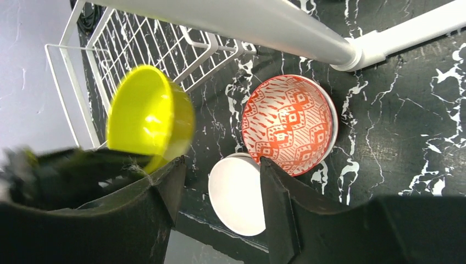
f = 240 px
Which side edge of the frame is the yellow-green bowl located at x=151, y=115 closest to: right or left?
a) left b) right
a
Trimming one side off the image so that the yellow-green bowl located at x=151, y=115 is cut out, which side goes, the left or right?
a) left b) right
a
